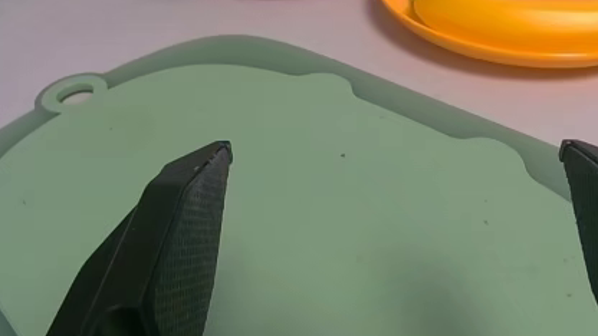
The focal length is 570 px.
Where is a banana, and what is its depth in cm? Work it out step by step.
Location: (476, 16)
Edge pixels: (546, 51), (548, 2)
Apparent span = √((548 - 546)² + (51 - 2)²) = 49 px
True span ≈ 2.7 cm
Depth = focal length · true span / apparent span = 570 · 2.7 / 49 = 31.4 cm
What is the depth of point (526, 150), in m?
0.261
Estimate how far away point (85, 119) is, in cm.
30.0
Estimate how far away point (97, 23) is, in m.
0.392
